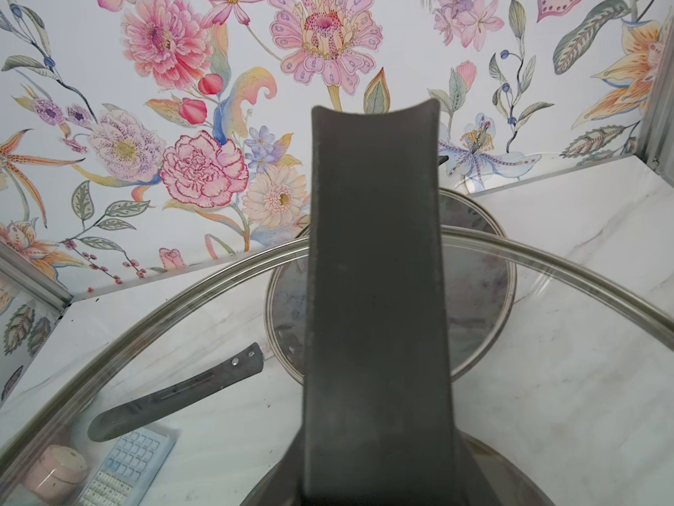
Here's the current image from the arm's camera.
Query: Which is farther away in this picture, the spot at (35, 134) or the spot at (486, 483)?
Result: The spot at (35, 134).
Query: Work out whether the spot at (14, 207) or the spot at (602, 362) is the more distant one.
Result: The spot at (14, 207).
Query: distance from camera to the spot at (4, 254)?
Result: Approximately 71.8 centimeters.
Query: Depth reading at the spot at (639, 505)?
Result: Approximately 26.0 centimeters.
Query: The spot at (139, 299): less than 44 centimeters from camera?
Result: No.
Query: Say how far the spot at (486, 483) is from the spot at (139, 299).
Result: Approximately 74.5 centimeters.
